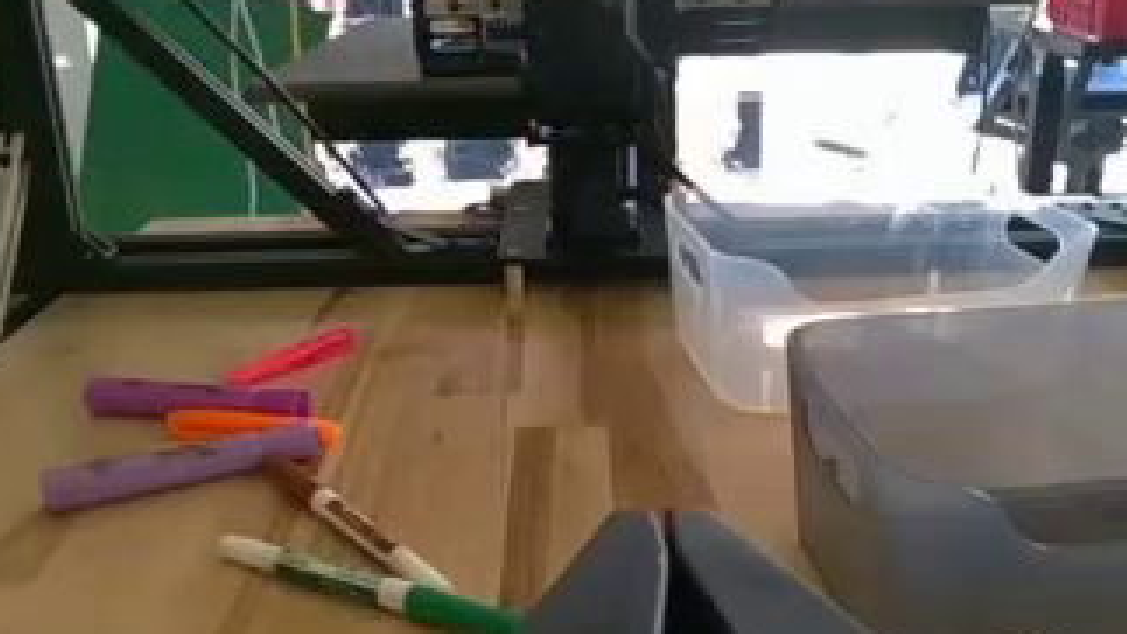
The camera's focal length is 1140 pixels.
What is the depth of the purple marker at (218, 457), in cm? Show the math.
Actual span ≈ 12.0 cm
Edges: (42, 495), (319, 436)
Span in the image = √((319 - 42)² + (495 - 436)²) = 283 px
Distance = focal length · actual span / span in the image = 1140 · 12.0 / 283 = 48.3 cm
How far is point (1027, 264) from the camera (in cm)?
62.5
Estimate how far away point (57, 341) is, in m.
0.680
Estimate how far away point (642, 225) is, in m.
0.765
